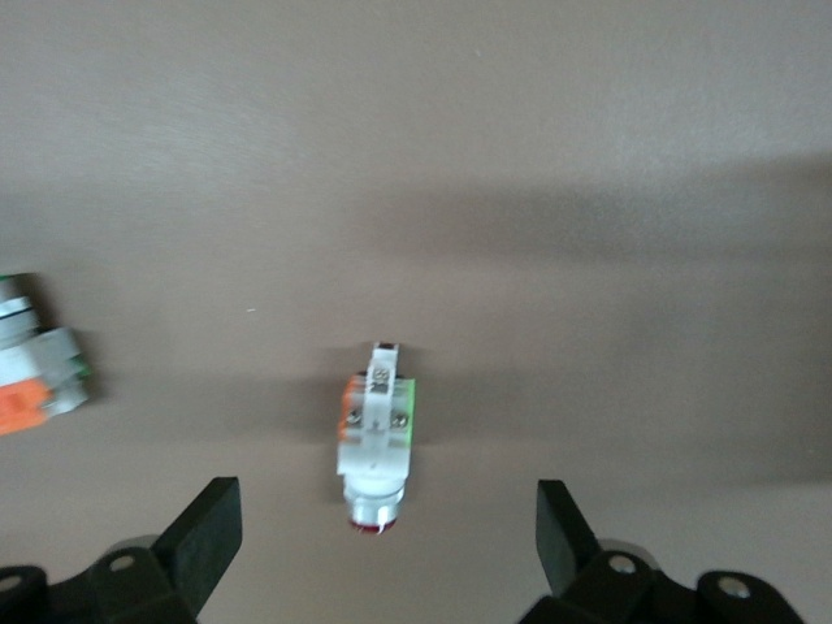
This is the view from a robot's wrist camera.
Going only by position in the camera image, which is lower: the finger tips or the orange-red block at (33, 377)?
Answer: The finger tips
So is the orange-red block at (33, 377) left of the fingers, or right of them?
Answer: Left
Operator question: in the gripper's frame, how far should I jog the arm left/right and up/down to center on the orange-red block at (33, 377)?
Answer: Left: 14.7 centimeters; up: 3.4 centimeters
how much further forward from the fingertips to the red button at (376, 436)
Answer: 4.7 centimeters
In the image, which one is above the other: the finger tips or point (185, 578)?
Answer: The finger tips
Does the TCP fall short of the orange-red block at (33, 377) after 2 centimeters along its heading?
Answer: Yes
